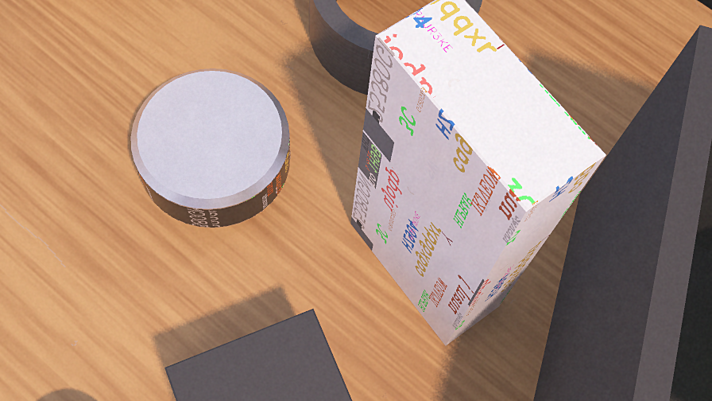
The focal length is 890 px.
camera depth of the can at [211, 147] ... 0.474 m
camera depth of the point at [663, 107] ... 0.378 m
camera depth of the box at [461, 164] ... 0.326 m
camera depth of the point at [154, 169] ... 0.468 m
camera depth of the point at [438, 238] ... 0.391 m
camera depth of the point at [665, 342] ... 0.305 m
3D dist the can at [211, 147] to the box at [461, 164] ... 0.188 m
